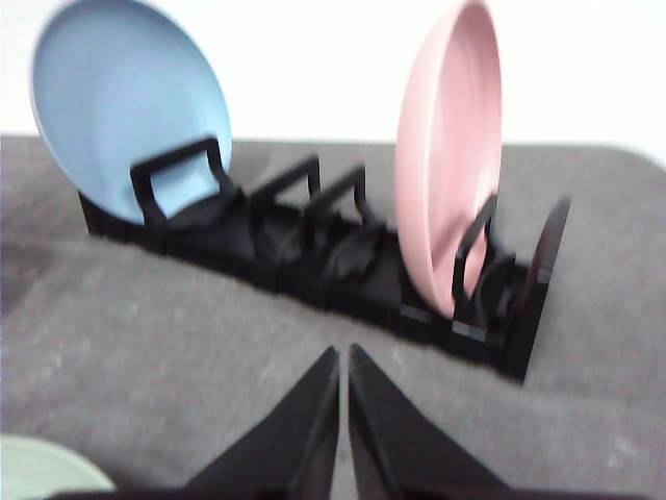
Input: is point <110, 415> nearer to camera compared to point <103, 196>
Output: Yes
Input: Which is farther out, point <276, 240> or point <241, 169>? Tell me briefly.
Output: Looking at point <276, 240> and point <241, 169>, the one further back is point <241, 169>.
Input: depth of point <8, 230> relative to point <453, 16>, how much more
Tell me briefly.
Output: Relative to point <453, 16>, point <8, 230> is further back by 19.6 centimetres.
Input: Give an estimate of the distance between point <110, 415> and point <453, 16>. Tell me briefly.
Output: A string stretched from point <110, 415> to point <453, 16> would measure 29.2 centimetres.
Input: What depth would a depth sensor at the camera report for point <569, 306>? Tell me briefly.
Output: The depth of point <569, 306> is 36.9 centimetres.
